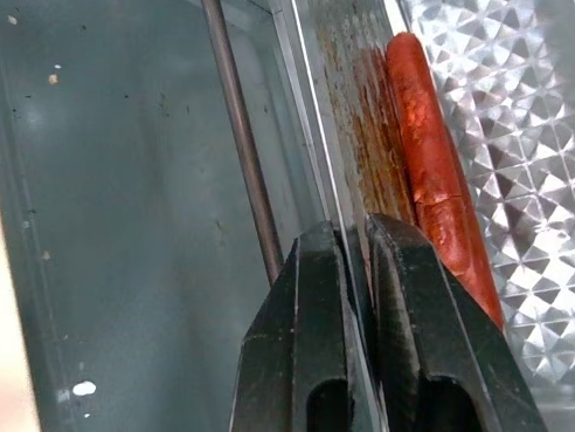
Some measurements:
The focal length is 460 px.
lens-to-red sausage at [429, 163] distance ... 166 millimeters
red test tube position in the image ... red test tube not found
straight-line distance the point at [399, 303] to the point at [431, 200] ... 98 millimeters
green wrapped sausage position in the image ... not in frame
